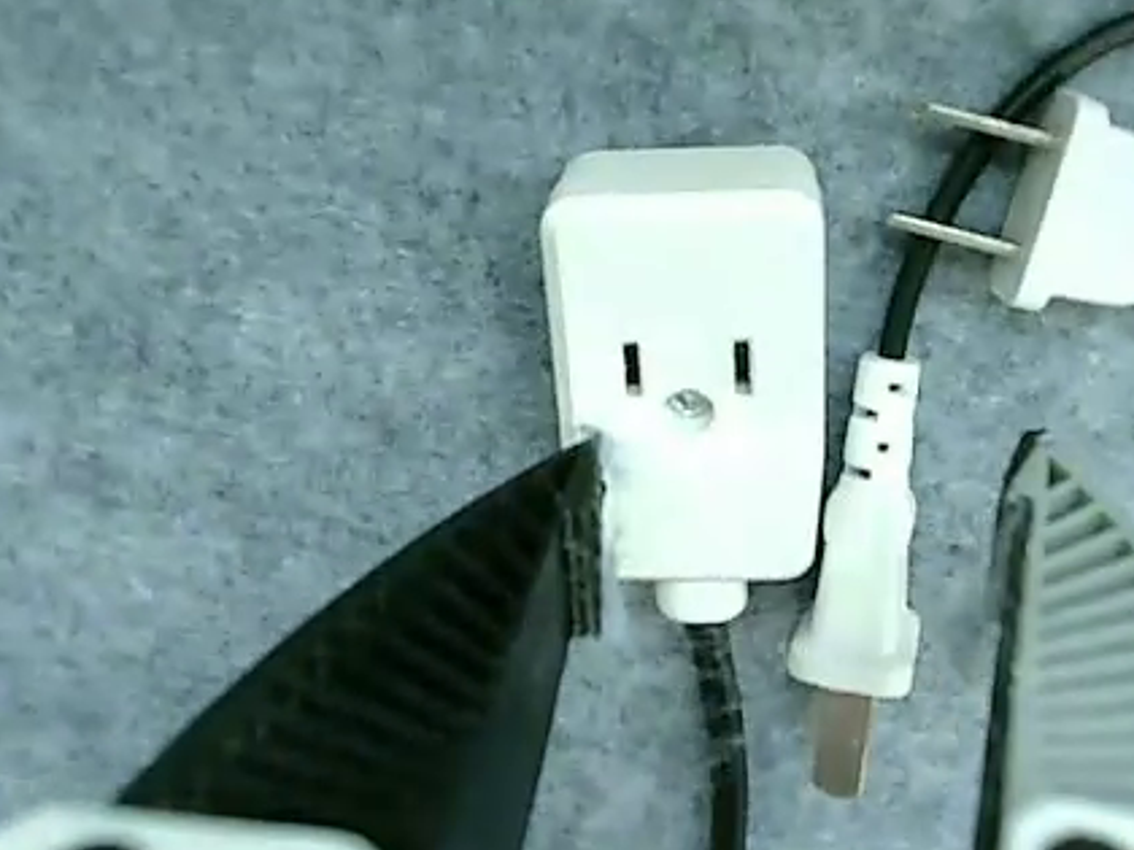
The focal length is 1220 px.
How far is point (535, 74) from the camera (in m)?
0.150
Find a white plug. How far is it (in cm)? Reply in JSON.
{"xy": [684, 255], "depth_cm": 13.6}
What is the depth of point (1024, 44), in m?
0.146
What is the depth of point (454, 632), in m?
0.103
